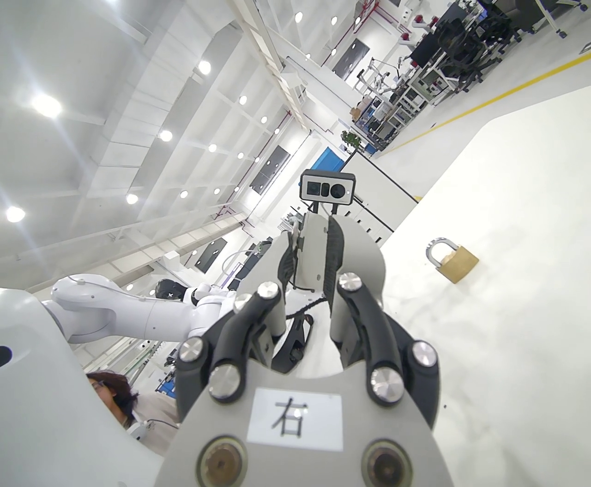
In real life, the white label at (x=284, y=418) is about 0.024 meters long.
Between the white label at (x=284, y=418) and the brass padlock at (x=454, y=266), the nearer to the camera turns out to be the white label.
